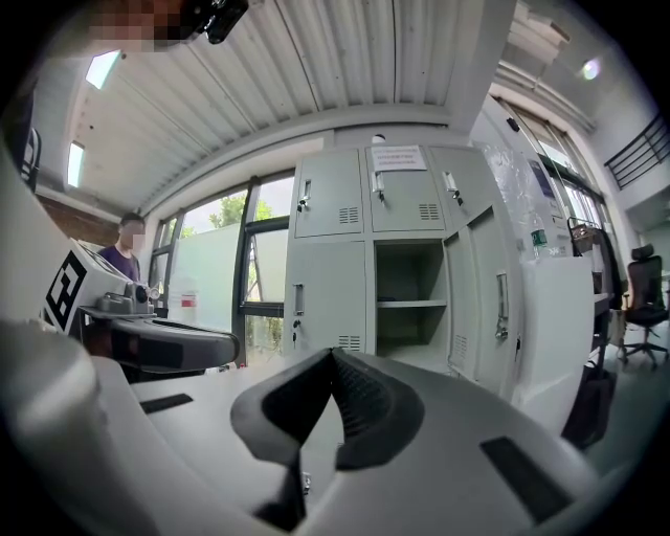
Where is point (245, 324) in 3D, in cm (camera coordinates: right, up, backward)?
(-91.0, -55.1, -145.5)

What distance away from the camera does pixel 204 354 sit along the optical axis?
0.091 m

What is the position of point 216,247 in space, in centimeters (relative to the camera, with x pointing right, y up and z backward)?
(-143.2, 27.7, -165.2)

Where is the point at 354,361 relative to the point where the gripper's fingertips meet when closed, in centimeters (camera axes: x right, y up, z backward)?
(1.9, -0.3, 1.8)

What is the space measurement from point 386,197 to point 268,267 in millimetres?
1315

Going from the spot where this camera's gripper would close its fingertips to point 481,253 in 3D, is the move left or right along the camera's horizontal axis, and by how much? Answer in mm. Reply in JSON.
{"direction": "right", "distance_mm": 366}

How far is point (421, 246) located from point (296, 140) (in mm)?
1529

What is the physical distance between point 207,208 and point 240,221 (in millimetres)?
842

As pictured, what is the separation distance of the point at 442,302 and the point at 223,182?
8.108 ft

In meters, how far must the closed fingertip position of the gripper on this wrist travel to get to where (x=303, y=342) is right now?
0.442

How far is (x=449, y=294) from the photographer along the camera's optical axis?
435 millimetres

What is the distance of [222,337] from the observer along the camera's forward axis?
0.339 ft

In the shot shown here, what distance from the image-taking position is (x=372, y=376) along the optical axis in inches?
2.82

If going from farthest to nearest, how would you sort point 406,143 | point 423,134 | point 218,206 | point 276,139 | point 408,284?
1. point 218,206
2. point 276,139
3. point 423,134
4. point 408,284
5. point 406,143

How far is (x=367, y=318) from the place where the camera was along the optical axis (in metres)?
0.480

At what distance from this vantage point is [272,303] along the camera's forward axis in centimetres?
138.1

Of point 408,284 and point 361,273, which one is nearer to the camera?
point 361,273

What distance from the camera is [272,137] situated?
1252 millimetres

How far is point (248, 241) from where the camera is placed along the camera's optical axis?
60.25 inches

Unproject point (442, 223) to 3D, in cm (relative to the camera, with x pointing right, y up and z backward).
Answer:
(37.8, 16.4, -47.9)

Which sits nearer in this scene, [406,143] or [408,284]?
[406,143]

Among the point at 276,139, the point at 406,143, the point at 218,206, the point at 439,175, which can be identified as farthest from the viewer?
the point at 218,206

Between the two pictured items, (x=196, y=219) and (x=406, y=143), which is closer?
(x=406, y=143)

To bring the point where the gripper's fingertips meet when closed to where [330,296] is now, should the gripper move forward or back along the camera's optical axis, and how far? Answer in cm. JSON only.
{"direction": "forward", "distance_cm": 40.4}

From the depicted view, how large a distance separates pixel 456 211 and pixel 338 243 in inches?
17.82

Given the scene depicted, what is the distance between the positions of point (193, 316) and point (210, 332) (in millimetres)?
1482

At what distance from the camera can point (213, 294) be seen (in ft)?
5.127
